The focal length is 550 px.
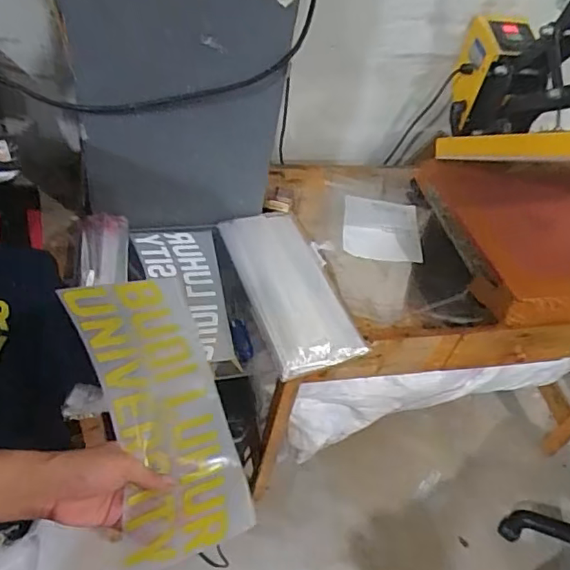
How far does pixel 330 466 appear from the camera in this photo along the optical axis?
59.92 inches

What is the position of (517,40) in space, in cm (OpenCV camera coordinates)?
(47.5, -49.8, 112.8)

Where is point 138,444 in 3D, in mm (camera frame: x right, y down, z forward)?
(-157, 171, 587)

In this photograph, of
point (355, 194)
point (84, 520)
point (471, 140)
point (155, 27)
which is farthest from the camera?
point (355, 194)

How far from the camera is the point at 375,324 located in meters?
0.982

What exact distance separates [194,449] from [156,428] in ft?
0.160

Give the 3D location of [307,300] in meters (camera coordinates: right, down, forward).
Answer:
(0.041, 0.028, 0.978)

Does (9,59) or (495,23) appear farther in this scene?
(495,23)

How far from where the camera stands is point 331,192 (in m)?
1.240

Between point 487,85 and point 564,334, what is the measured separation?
52.6cm

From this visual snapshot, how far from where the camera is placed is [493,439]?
1689 millimetres

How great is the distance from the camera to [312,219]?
1156 mm

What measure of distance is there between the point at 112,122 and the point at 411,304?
0.631 meters

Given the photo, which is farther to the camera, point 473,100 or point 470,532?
point 470,532

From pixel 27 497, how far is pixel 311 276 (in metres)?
0.630

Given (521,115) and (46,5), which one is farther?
(521,115)

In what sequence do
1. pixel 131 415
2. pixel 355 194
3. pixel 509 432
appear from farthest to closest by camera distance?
pixel 509 432 → pixel 355 194 → pixel 131 415

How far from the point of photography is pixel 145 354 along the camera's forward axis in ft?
2.046

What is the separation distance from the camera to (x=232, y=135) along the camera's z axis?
38.23 inches

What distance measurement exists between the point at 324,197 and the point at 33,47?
623mm

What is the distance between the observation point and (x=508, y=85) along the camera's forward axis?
1.087 meters

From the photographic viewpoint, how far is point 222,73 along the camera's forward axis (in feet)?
2.859

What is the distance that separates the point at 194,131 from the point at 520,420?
1.362 m
